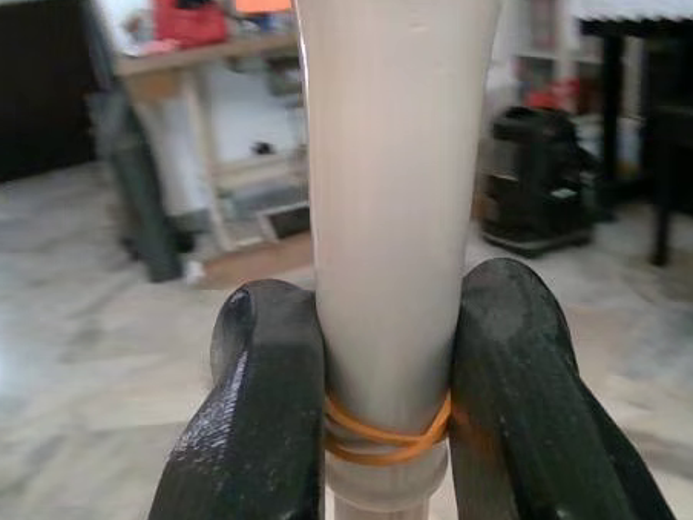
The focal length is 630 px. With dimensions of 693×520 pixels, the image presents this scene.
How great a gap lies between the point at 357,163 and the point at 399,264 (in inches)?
0.53

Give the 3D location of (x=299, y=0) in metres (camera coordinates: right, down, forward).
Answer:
(-0.005, -0.029, 0.071)

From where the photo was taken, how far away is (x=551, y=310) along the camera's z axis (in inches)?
3.87

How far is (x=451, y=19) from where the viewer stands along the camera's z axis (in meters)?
0.065

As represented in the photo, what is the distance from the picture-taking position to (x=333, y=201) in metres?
0.076

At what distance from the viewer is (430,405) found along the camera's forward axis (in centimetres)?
8.9

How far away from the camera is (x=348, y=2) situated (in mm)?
64

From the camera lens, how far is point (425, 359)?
3.30 inches

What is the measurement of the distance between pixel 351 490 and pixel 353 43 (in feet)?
0.216

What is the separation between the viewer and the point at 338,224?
0.077 m

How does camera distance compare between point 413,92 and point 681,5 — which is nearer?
point 413,92

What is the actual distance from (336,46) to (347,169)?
0.014 meters

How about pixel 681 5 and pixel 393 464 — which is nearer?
pixel 393 464

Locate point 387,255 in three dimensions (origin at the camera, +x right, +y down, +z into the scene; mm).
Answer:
(5, -1, 76)

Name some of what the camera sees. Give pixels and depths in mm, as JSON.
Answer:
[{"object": "pale broom handle", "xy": [394, 186], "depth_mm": 72}]

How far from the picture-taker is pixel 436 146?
0.231ft

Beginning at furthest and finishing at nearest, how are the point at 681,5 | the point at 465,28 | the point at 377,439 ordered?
the point at 681,5, the point at 377,439, the point at 465,28
